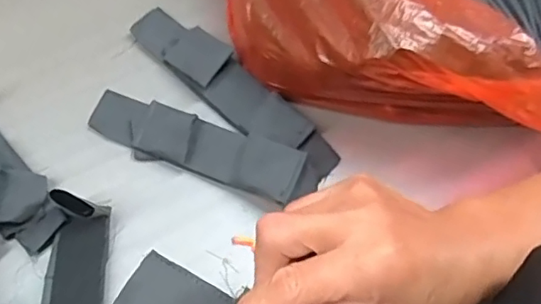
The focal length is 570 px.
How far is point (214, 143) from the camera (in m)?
0.47
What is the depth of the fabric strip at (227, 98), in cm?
51.9
